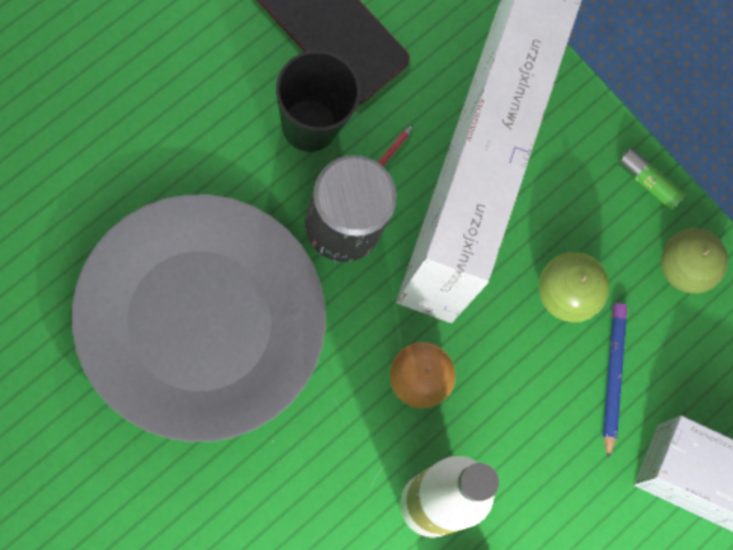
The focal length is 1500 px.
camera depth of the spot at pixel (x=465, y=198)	128 centimeters
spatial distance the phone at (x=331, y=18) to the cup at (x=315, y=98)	8 centimeters
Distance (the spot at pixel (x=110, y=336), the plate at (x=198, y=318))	8 centimeters
